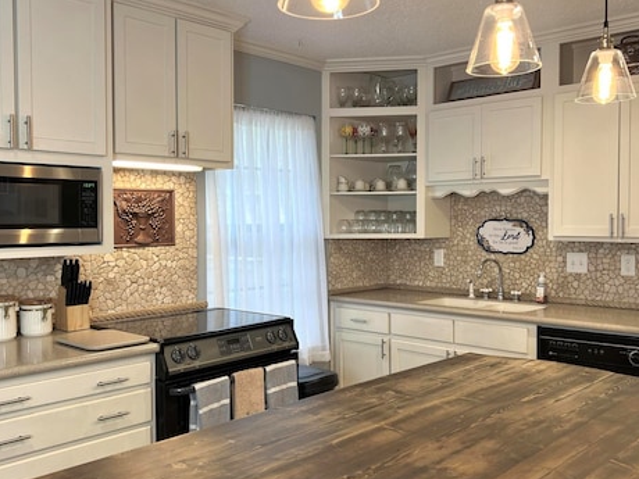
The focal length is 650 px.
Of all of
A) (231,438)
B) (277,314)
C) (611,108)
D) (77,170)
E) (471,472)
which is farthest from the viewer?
(277,314)

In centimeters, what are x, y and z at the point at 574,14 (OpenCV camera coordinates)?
(130, -115, 330)

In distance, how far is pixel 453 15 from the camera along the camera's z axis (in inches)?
132

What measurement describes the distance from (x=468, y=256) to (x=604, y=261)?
36.3 inches

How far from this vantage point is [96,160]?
9.33ft

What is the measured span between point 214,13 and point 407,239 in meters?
2.18

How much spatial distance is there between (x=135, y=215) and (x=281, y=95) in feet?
4.12

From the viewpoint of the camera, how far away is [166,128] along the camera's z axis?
3139 millimetres

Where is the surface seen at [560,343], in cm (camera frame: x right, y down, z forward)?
(124, 53, 331)

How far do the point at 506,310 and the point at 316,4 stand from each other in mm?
2808

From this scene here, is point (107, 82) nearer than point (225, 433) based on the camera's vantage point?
No

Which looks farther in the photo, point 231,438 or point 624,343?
point 624,343

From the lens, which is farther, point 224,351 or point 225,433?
point 224,351

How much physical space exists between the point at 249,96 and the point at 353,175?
104 cm

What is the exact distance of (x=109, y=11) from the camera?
9.41 ft

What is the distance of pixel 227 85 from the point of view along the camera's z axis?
342cm

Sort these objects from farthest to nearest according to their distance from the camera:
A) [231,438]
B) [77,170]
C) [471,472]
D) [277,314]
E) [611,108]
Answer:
[277,314] → [611,108] → [77,170] → [231,438] → [471,472]

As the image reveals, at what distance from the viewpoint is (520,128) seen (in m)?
3.79

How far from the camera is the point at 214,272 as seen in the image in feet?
12.1

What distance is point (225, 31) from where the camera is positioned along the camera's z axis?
3392 mm

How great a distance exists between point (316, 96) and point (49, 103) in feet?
6.60

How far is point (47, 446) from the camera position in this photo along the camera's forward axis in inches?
94.1

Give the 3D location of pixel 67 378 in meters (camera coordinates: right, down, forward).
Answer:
(-0.95, 0.53, 2.44)
